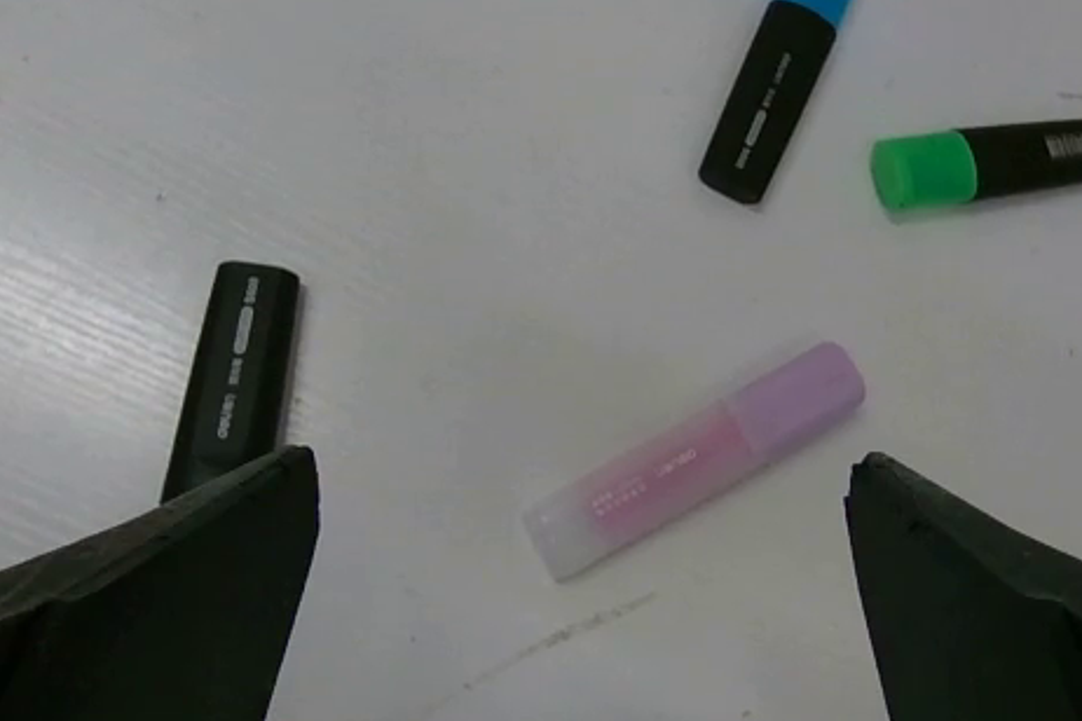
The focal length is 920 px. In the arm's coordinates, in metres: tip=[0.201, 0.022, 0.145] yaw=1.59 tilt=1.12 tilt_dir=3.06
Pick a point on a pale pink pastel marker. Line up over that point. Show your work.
Pale pink pastel marker: at (769, 417)
Where the gripper would land: (507, 521)
Offset right in the picture ~ 0.084 m
Offset up in the picture ~ 0.034 m
Picture right, in the arm's axes = (cos(yaw), sin(yaw)) = (cos(1.59), sin(1.59)) = (-0.019, 1.000)
Picture up, in the arm's axes = (-sin(yaw), cos(yaw)) = (-1.000, -0.019)
Move = offset right * picture right + offset up * picture up = 0.084 * (-0.019, 1.000) + 0.034 * (-1.000, -0.019) = (-0.036, 0.083) m
Target = tip + move = (0.201, 0.022) + (-0.036, 0.083) = (0.165, 0.105) m
Length of the move = sqrt((-0.036)**2 + 0.083**2) = 0.090 m
Lined up to begin with (within 0.02 m)? 0.090 >= 0.02, so no
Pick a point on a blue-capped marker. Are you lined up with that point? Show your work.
Blue-capped marker: at (790, 47)
Where the gripper would land: (507, 521)
Offset right in the picture ~ 0.092 m
Offset up in the picture ~ 0.164 m
Picture right, in the arm's axes = (cos(yaw), sin(yaw)) = (cos(1.59), sin(1.59)) = (-0.019, 1.000)
Picture up, in the arm's axes = (-sin(yaw), cos(yaw)) = (-1.000, -0.019)
Move = offset right * picture right + offset up * picture up = 0.092 * (-0.019, 1.000) + 0.164 * (-1.000, -0.019) = (-0.166, 0.089) m
Target = tip + move = (0.201, 0.022) + (-0.166, 0.089) = (0.035, 0.111) m
Length of the move = sqrt((-0.166)**2 + 0.089**2) = 0.188 m
Lined up (within 0.02 m)? 0.188 >= 0.02, so no
